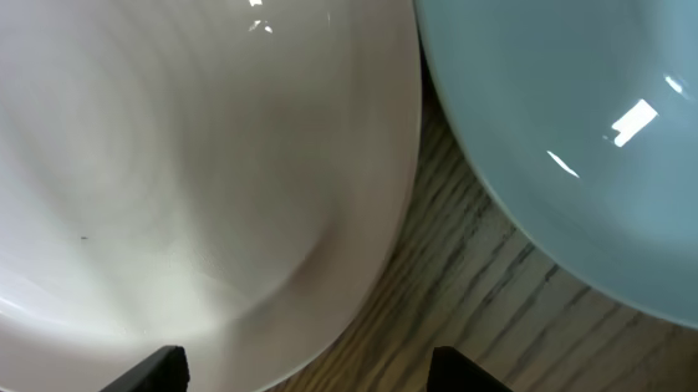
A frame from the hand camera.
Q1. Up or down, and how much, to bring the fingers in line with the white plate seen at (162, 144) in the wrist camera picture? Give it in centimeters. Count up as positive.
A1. 4.5

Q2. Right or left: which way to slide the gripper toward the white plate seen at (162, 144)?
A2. left

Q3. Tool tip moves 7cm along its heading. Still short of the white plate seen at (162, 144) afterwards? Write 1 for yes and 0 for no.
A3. 0

